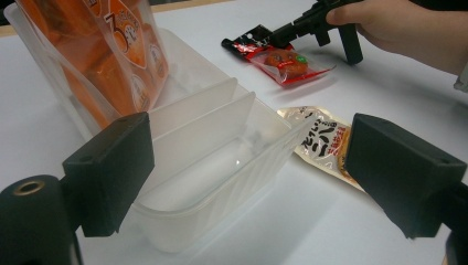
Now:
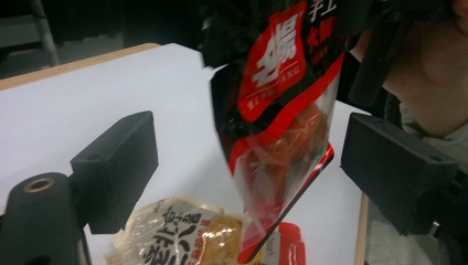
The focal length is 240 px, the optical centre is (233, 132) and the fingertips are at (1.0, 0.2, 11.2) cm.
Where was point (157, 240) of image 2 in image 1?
[308, 131]
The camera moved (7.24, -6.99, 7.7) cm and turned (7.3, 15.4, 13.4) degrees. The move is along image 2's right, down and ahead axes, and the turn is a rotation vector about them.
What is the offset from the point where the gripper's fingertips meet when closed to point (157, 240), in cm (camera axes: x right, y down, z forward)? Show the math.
Same point in image 1: (308, 131)
Lens distortion: small
Corrected for the turn = (308, 131) rotated by (-7.3, -15.4, -13.4) degrees = (243, 152)
Parallax in y = 152 − 240 = -88 px
Pixels from centre = 152 − 132 = 20 px
Depth = (focal length × move down − pixels from centre × move ahead) / parallax = (240 × (-6.99) − 20 × 7.7) / (-88) = (-1677.6 − 154) / (-88) = -1831.6 / (-88) = 20.8 cm
Right of the camera = (x − centre x) × depth / focal length = (157 − 233) × 20.8 / 240 = -6.6 cm
Down from the camera = (y − centre y) × depth / focal length = (240 − 132) × 20.8 / 240 = 9.4 cm
Offset = (right, down, depth) − fingertips = (-6.6, 9.4, 20.8) − (1.0, 0.2, 11.2) = (-7.6, 9.2, 9.6) cm
Between the fingers? no
